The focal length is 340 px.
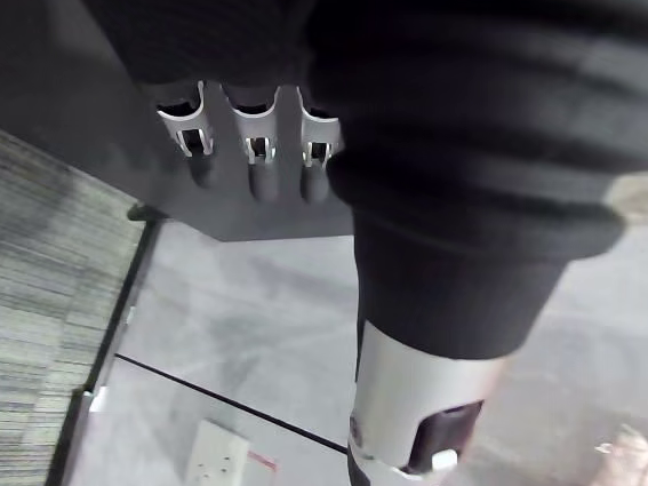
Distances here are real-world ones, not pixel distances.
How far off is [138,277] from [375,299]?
0.709 metres

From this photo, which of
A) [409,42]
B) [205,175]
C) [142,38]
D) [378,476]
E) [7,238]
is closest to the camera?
[409,42]

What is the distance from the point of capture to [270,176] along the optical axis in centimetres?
17.7

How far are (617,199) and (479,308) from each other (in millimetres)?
275

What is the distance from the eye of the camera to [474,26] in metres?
0.042

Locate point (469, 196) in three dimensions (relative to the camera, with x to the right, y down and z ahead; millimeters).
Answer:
(22, -7, 51)

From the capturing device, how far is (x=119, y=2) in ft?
0.207

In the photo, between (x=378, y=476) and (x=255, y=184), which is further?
(x=255, y=184)

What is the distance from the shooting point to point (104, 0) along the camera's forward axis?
63mm

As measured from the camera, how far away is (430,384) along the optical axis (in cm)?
6.8

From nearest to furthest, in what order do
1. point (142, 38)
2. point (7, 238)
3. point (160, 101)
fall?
point (142, 38)
point (160, 101)
point (7, 238)

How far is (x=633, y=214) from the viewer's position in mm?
247

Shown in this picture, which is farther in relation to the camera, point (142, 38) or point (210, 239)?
point (210, 239)

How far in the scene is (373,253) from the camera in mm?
65

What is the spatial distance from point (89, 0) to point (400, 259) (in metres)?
0.075

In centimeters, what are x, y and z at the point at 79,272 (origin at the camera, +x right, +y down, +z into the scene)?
(-44.0, 5.3, 62.6)

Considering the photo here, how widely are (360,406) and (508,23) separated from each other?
0.083 metres

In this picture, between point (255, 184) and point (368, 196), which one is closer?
point (368, 196)

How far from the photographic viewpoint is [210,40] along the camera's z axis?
68 millimetres

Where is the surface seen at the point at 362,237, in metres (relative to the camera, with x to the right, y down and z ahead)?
(0.008, -0.001, 0.066)

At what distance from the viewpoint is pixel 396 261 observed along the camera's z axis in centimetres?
6.2

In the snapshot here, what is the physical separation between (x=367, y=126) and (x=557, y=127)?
1.05 inches

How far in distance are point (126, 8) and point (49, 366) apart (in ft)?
2.385
